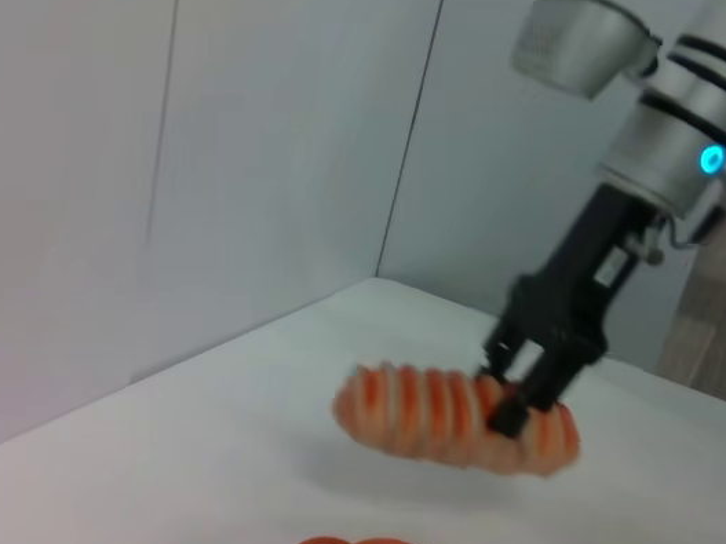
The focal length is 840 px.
Camera distance of the bread located at x=413, y=409? A rough figure will do. Don't use digits. -> Four hundred fifty-nine millimetres
Distance from the bread located at x=413, y=409 to pixel x=345, y=464? A rough figure will do. Don't use digits. -> One hundred twenty millimetres
What's the camera depth reading for pixel x=499, y=189? A rough figure will do. Don't use digits. -> Eight hundred ninety-seven millimetres
Where along the depth axis is pixel x=39, y=446, counting from the camera? A rough figure will do. Don't use digits. -> Five hundred fourteen millimetres
Verify: pixel x=612, y=484 has smaller depth from the camera than pixel x=436, y=183. Return a boolean. -> True
